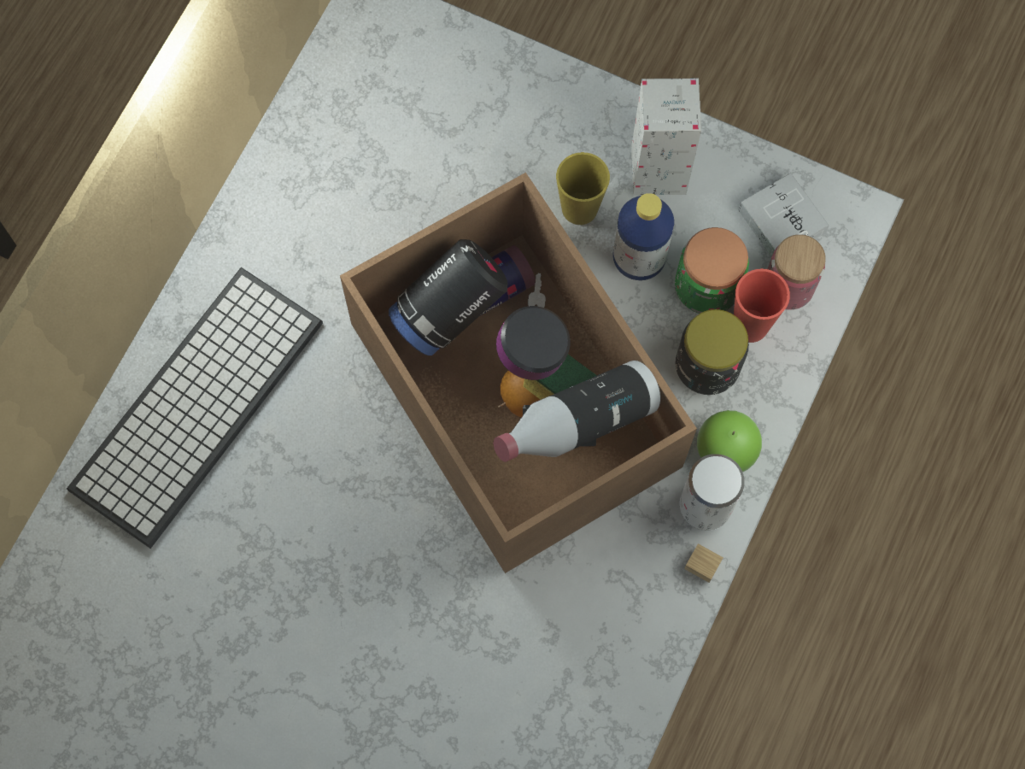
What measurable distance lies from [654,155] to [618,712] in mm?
687

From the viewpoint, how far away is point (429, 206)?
2.33m

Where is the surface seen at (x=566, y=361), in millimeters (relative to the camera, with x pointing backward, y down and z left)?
(-2161, -29, -66)

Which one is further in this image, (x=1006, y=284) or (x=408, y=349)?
(x=1006, y=284)

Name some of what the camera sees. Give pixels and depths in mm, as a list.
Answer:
- box (781, 214): 2300 mm

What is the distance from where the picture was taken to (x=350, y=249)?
7.585 ft

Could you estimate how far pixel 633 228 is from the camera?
7.162 feet

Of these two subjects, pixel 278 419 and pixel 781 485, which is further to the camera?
pixel 781 485

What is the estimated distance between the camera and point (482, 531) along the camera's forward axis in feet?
7.10

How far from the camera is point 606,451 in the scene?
2226mm

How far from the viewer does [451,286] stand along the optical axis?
2.13 metres

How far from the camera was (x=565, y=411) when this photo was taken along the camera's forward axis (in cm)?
201.6

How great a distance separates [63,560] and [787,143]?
1714 millimetres

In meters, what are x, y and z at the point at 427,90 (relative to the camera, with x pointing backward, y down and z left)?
(-2.383, -0.393, 0.114)

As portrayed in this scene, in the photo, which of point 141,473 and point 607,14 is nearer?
point 141,473

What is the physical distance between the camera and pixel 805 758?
117.84 inches

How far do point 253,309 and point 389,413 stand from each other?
22.1 centimetres

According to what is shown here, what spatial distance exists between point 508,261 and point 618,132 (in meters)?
0.26
